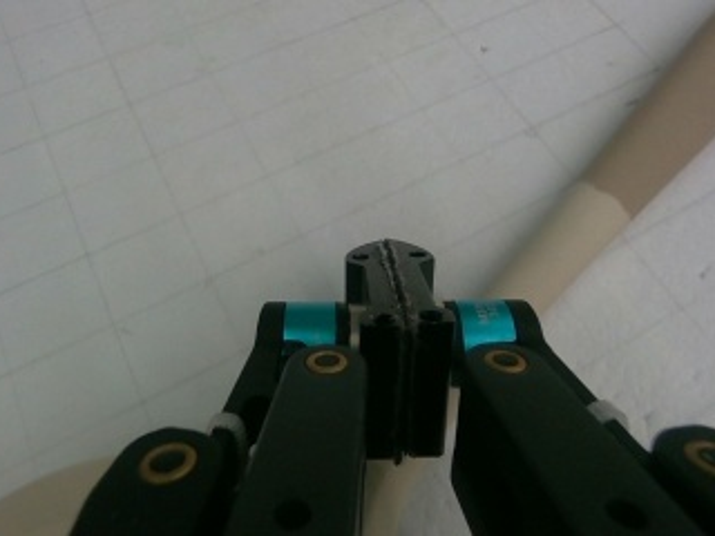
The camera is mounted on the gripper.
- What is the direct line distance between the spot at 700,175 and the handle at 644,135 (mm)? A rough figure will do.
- Around 18 mm
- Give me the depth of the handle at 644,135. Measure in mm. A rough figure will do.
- Around 135 mm
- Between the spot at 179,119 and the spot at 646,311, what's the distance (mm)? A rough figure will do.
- Around 128 mm
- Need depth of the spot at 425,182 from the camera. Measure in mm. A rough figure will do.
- Around 127 mm
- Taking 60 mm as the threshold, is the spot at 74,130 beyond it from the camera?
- Yes
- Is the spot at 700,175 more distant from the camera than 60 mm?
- Yes
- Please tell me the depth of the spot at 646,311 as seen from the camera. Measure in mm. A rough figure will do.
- Around 117 mm
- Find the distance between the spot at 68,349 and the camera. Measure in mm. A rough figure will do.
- Around 106 mm
